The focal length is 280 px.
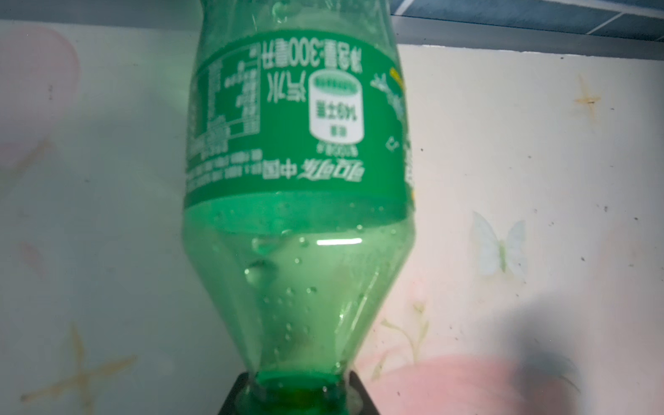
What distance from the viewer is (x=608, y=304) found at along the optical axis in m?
0.20

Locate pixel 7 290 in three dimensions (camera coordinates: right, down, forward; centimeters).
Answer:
(-10.0, 2.3, 7.4)

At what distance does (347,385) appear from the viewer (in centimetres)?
6.9

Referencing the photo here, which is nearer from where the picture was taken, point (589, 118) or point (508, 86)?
point (508, 86)

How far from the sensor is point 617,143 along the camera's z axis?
24.1 cm

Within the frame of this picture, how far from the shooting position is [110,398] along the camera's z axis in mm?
79

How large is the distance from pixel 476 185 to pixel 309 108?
134mm

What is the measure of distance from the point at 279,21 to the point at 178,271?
0.266 ft

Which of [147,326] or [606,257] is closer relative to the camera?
[147,326]

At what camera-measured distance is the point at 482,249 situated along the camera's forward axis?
163mm

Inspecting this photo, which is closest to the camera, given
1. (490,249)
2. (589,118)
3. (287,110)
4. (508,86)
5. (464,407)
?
(287,110)

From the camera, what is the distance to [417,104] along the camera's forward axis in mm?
163

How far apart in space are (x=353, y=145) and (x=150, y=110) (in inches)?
3.34

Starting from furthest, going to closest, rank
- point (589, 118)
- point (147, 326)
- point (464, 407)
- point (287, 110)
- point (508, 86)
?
point (589, 118) > point (508, 86) > point (464, 407) > point (147, 326) > point (287, 110)

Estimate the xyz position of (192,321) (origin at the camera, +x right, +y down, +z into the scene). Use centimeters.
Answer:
(-5.0, 3.8, 9.4)

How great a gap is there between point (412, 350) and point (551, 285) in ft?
0.34

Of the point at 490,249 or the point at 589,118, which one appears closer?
the point at 490,249

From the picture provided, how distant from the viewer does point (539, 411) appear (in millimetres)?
158

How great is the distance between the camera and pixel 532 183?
191 millimetres

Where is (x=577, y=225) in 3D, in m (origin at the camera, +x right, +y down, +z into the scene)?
(0.154, 0.011, 0.202)

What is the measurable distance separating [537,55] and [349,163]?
0.22m

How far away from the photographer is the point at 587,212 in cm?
20.9

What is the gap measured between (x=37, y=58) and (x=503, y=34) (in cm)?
27.5
